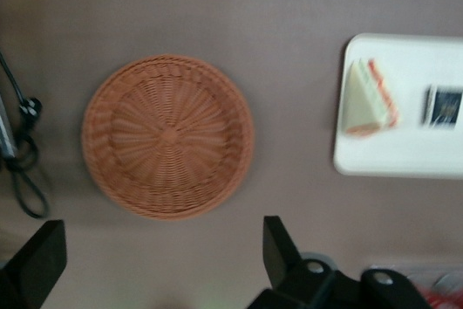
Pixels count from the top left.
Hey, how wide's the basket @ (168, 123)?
Measured across, the basket @ (168, 123) comes to 29.5 centimeters.

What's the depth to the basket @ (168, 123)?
The range from the camera to the basket @ (168, 123) is 62.9 centimeters.

